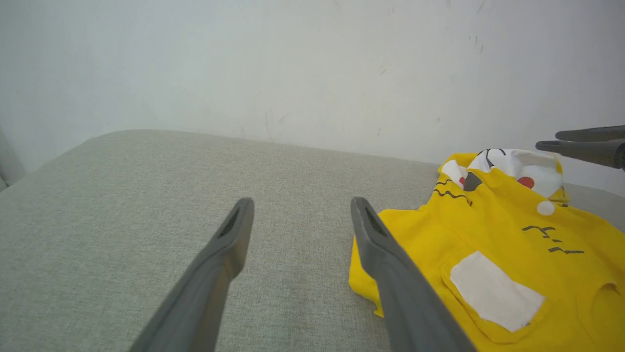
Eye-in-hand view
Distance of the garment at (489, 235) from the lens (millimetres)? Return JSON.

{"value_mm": 252}

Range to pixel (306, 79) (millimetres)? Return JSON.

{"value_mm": 526}

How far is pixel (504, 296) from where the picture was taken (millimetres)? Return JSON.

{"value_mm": 192}

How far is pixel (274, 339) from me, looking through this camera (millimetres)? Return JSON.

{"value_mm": 161}

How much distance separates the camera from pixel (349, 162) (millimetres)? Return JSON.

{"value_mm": 394}

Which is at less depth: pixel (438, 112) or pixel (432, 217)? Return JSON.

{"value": "pixel (432, 217)"}

